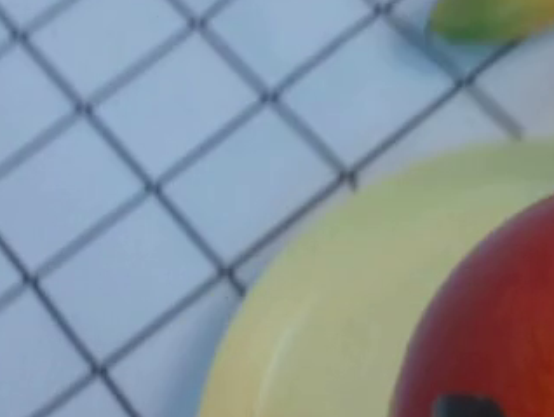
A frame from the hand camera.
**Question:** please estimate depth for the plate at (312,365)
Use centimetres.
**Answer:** Measured from the camera, the plate at (312,365) is 30 centimetres away.

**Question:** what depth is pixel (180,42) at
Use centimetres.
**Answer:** From where the picture was taken, pixel (180,42) is about 36 centimetres away.

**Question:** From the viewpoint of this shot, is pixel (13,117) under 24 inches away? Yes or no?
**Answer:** yes

